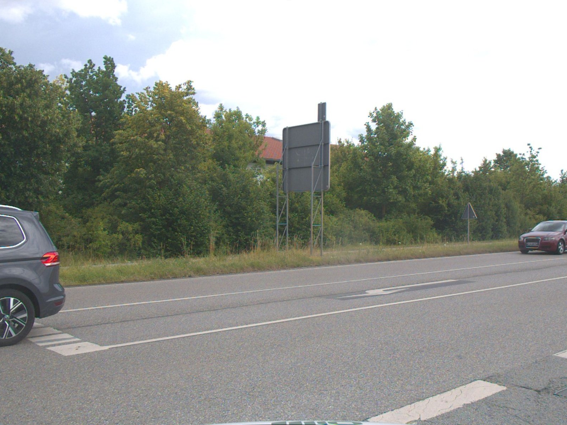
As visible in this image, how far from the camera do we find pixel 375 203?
35741mm

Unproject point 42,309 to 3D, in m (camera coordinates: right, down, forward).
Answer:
(-2.99, 1.14, 7.14)

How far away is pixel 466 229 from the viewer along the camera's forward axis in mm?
37484

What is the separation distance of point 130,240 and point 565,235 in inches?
727

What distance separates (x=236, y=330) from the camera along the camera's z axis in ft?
25.5

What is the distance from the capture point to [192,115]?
2509 centimetres

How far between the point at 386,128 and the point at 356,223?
282 inches

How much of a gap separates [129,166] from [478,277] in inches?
628

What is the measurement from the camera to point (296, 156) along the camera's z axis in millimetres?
21894

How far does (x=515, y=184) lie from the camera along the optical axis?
46474mm

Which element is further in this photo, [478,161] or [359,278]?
[478,161]

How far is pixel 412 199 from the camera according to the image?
36517 mm

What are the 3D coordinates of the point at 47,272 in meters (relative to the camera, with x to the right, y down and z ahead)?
(-2.93, 0.71, 7.12)

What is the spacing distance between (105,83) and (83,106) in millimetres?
1580

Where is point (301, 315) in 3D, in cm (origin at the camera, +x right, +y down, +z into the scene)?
(29, 155, 907)

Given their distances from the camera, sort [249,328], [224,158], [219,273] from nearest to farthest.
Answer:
[249,328]
[219,273]
[224,158]

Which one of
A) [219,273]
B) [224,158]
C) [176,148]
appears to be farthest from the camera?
[224,158]

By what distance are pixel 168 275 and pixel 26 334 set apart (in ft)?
27.7

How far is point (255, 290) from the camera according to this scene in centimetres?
1259

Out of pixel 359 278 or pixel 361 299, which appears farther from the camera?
pixel 359 278

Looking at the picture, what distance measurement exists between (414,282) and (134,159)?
15.2 meters

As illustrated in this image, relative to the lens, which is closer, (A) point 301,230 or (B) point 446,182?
(A) point 301,230

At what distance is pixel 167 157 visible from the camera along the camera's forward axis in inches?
966
